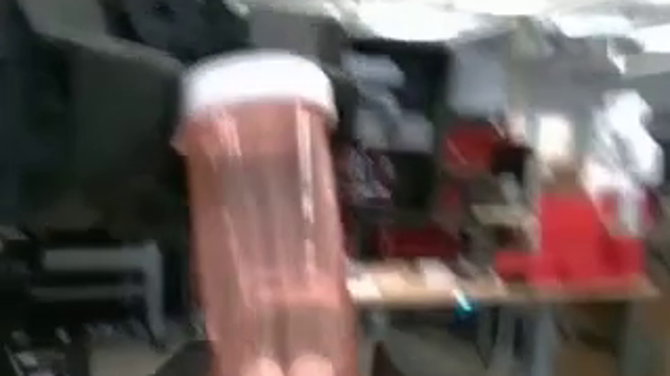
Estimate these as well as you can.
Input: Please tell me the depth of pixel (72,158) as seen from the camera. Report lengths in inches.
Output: About 5.6 in from the camera.
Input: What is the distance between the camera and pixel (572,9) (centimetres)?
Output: It's about 549.8 cm away.
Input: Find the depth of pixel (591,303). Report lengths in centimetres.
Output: Depth: 354.1 cm.
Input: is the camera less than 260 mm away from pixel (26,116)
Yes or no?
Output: Yes.
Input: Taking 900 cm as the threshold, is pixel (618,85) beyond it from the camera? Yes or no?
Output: No.
